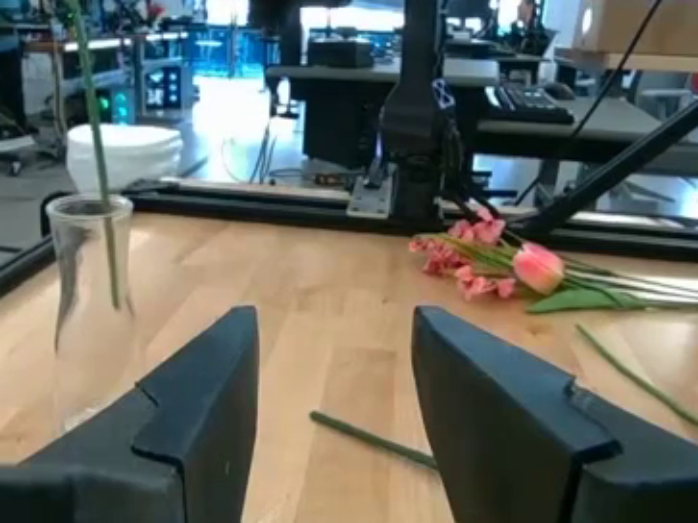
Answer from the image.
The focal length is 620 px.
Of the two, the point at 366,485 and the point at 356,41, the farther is the point at 356,41.
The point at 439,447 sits 9.8 centimetres from the camera.
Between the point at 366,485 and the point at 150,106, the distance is 518.7 centimetres.
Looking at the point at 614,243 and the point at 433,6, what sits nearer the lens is the point at 433,6.
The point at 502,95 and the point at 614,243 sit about 74.4 centimetres from each other.
